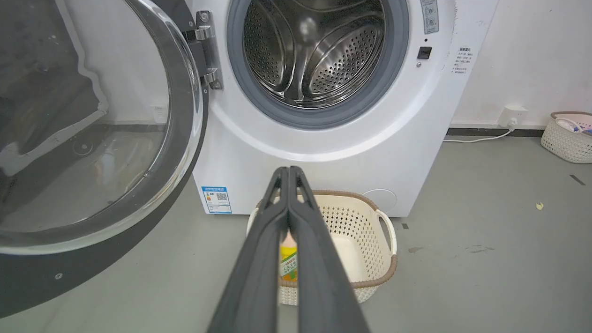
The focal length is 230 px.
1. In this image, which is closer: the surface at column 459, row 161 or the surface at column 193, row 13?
surface at column 193, row 13
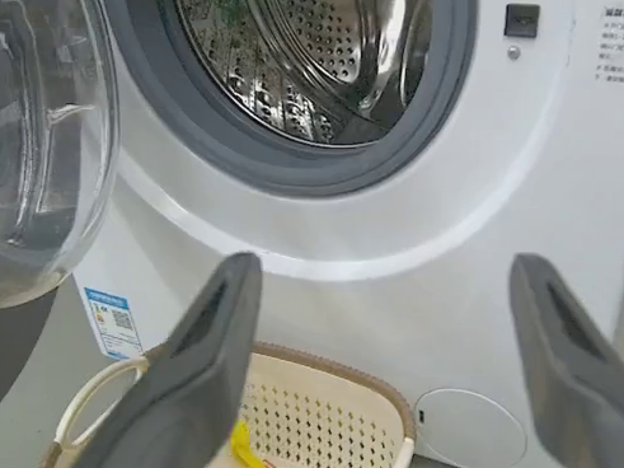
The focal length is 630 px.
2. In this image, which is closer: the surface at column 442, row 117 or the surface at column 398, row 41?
surface at column 442, row 117
